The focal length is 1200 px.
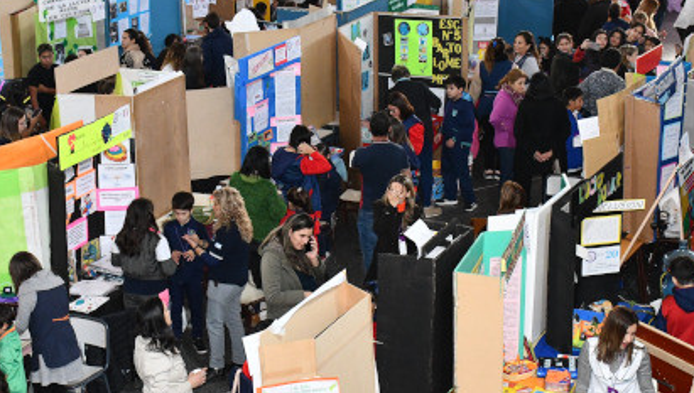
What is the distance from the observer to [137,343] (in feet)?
23.5

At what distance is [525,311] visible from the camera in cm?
763

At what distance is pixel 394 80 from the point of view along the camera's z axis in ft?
39.5

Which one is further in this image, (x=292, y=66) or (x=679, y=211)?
(x=292, y=66)

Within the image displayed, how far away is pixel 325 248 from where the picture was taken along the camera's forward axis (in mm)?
10455

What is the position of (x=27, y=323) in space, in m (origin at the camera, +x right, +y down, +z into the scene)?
(-2.03, 0.81, 7.59)

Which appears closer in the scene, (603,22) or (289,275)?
(289,275)

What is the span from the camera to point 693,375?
7.13m

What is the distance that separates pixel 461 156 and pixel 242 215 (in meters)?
3.97

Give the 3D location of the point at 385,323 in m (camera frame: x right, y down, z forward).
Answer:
(0.23, 0.74, 7.01)

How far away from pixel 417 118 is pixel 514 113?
1.11m

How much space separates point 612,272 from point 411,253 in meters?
2.08

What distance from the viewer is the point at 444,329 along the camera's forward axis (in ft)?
22.9

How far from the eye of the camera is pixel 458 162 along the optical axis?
39.3ft

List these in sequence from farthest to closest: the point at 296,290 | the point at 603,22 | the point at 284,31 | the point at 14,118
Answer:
the point at 603,22 > the point at 284,31 > the point at 14,118 > the point at 296,290

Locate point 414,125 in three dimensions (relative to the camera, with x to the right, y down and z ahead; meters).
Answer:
(0.62, -0.65, 11.05)

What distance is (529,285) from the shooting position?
24.9 feet

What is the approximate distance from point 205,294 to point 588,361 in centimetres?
347

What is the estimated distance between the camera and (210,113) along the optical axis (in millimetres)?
10933

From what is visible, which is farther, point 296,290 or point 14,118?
point 14,118

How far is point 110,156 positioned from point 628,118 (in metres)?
4.14

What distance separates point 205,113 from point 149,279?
8.62 feet

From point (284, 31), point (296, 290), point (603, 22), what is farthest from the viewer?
point (603, 22)
